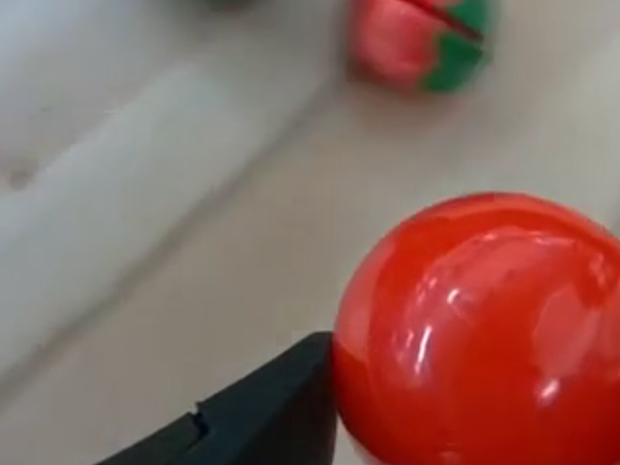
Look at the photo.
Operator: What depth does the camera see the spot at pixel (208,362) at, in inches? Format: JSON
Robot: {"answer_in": 7.7}
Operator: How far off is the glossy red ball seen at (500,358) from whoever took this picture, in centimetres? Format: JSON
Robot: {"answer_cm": 8.0}
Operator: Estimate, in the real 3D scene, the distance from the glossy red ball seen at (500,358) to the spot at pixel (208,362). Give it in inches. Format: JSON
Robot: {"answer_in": 5.1}
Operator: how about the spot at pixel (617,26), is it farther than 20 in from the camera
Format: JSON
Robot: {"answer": false}
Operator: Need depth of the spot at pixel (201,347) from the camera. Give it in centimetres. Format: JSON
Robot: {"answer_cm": 19.6}
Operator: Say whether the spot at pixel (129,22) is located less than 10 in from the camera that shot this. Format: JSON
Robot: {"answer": true}
